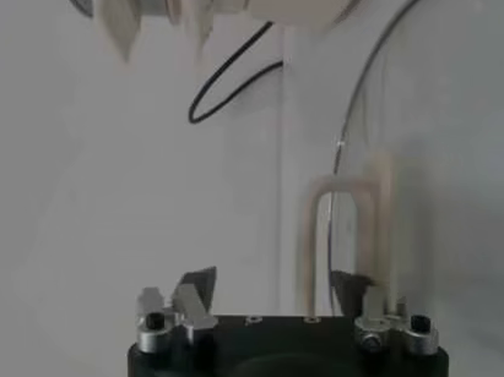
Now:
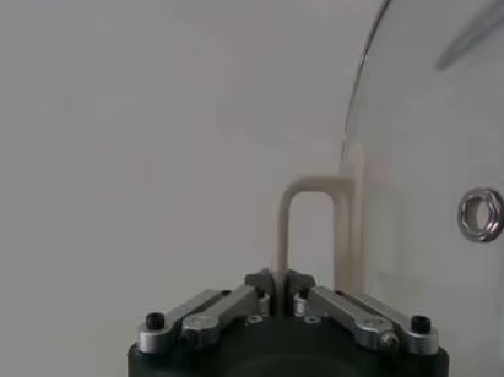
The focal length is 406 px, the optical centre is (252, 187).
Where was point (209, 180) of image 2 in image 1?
out of view
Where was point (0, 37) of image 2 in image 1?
out of view
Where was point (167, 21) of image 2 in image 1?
out of view
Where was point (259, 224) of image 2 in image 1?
[6, 258]
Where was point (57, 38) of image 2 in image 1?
out of view
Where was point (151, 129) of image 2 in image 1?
out of view
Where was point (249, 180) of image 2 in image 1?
out of view
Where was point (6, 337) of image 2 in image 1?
out of view
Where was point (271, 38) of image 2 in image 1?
[15, 70]
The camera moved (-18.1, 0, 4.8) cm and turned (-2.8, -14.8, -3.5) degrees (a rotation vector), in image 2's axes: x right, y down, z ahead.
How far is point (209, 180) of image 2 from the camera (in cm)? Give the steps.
Same point in image 1: out of view, so can't triangulate
Depth by eye ~ 52.6 cm
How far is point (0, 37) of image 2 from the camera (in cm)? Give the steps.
Same point in image 1: out of view, so can't triangulate
Depth by eye ~ 55.6 cm
